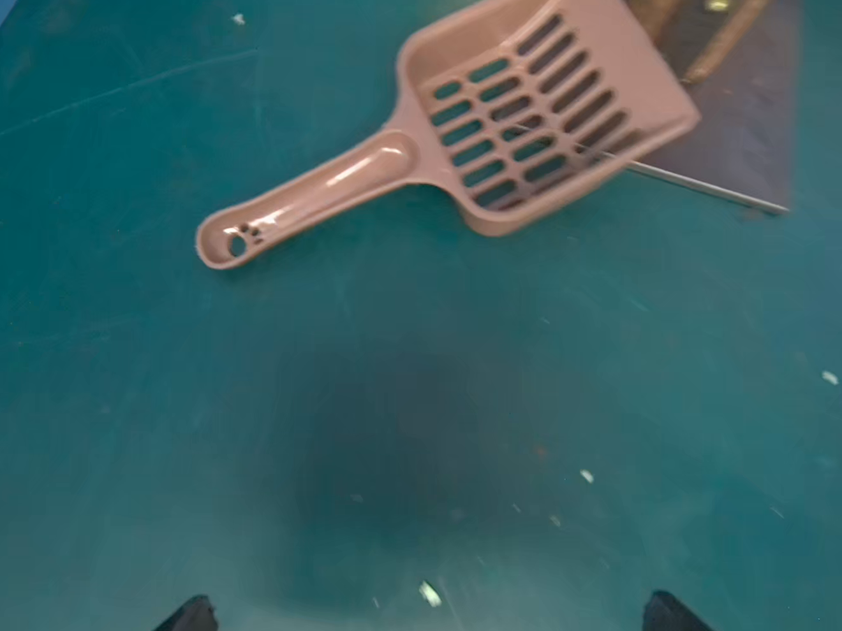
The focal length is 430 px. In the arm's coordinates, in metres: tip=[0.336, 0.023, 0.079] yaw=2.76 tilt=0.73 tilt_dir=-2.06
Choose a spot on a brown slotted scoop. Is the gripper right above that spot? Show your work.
Brown slotted scoop: pixel (541, 94)
Where the gripper would land: (413, 546)
Gap right in the image ≈ 0.057 m
Gap up in the image ≈ 0.183 m
Image right, in the arm's axes = (cos(yaw), sin(yaw)) = (cos(2.76), sin(2.76)) = (-0.928, 0.372)
Image up, in the arm's axes = (-sin(yaw), cos(yaw)) = (-0.372, -0.928)
Move = gap right × image right + gap up × image up = 0.057 × (-0.928, 0.372) + 0.183 × (-0.372, -0.928) = (-0.121, -0.149) m
New position = tip + move = (0.336, 0.023) + (-0.121, -0.149) = (0.215, -0.126) m
Distance to move = √((-0.121)² + (-0.149)²) = 0.192 m
Lined up (within 0.02 m)? 0.192 ≥ 0.02, so no
